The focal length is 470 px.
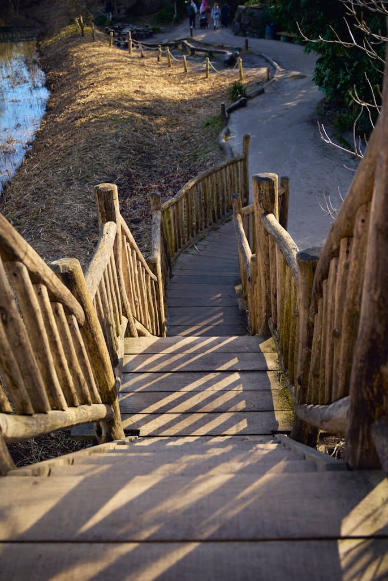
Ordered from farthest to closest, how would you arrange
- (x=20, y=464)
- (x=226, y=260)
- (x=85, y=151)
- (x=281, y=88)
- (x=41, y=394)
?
(x=281, y=88)
(x=85, y=151)
(x=226, y=260)
(x=20, y=464)
(x=41, y=394)

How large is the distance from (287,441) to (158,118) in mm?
14032

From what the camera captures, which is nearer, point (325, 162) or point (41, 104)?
point (325, 162)

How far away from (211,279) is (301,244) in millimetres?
1690

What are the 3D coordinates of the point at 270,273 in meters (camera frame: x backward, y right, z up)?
(-3.77, 0.62, 0.14)

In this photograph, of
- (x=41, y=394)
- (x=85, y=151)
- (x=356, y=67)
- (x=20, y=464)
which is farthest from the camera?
(x=85, y=151)

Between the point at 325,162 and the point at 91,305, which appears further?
the point at 325,162

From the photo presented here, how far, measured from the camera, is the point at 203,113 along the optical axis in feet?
49.5

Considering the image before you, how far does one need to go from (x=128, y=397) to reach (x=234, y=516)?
1.83 meters

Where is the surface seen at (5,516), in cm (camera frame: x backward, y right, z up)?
(-154, -62, -74)

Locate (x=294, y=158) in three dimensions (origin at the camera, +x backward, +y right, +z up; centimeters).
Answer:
(-1108, 238, 311)

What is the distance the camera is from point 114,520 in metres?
1.52

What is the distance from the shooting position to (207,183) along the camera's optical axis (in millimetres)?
8340

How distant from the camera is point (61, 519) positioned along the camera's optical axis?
152cm

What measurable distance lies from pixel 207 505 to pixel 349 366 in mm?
850

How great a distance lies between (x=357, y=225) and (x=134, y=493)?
1.25 metres

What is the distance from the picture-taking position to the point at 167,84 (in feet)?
60.7

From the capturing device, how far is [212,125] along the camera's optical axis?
13713 millimetres

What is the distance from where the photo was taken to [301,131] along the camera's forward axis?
40.6 feet

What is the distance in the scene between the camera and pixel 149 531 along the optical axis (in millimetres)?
1472

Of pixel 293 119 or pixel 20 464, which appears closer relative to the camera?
pixel 20 464

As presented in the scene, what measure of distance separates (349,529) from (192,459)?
85 centimetres

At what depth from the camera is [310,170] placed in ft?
34.5
